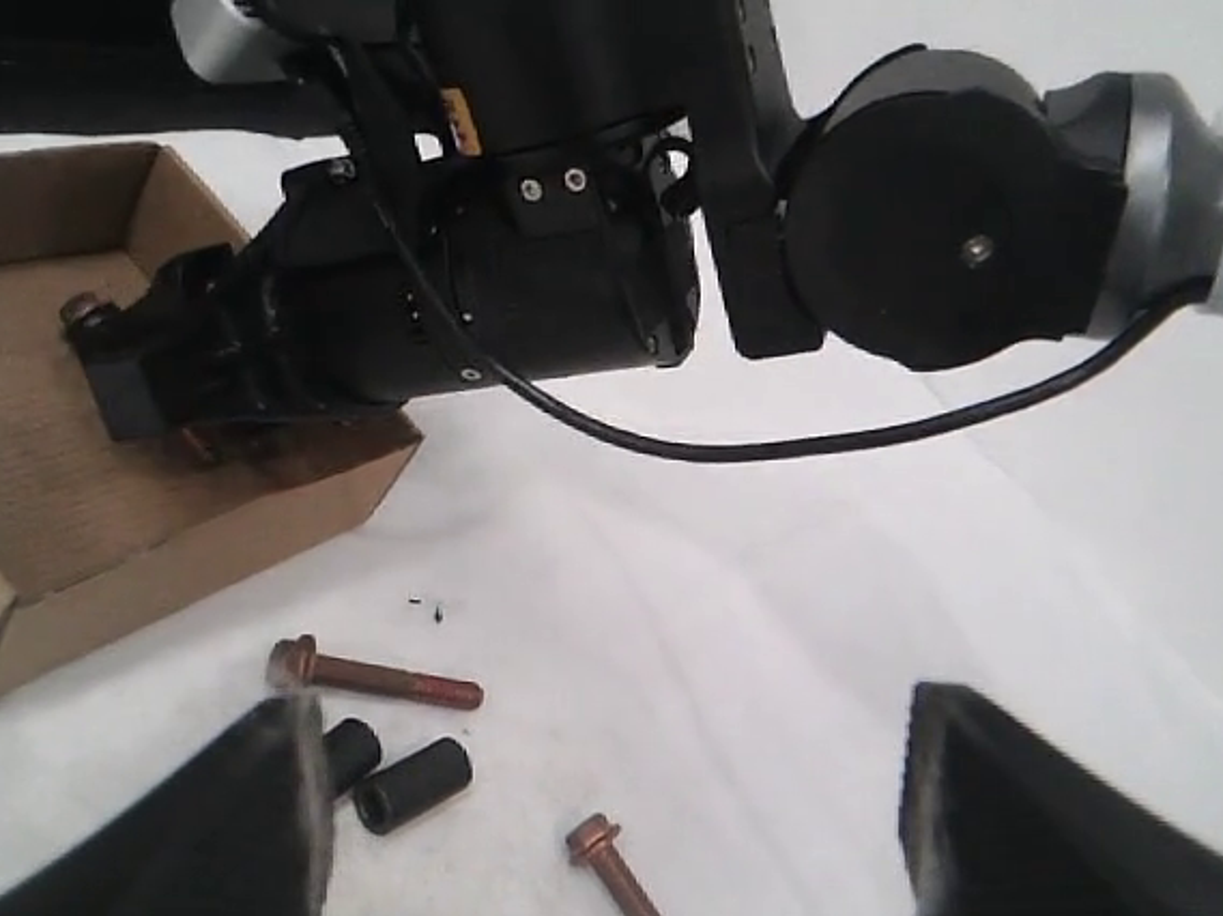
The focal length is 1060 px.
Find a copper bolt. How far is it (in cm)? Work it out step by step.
Location: (293, 665)
Endpoints: (268, 659), (471, 682)
Size in pixels = √((471 - 268)² + (682 - 659)²) = 204 px
Real size ≈ 6.9 cm
Distance = focal length · real size / size in pixels = 1060 · 6.9 / 204 = 35.9 cm
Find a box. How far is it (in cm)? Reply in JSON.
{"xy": [65, 538], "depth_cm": 32.4}
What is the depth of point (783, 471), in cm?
57.7
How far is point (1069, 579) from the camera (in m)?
0.67
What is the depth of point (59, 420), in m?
0.35
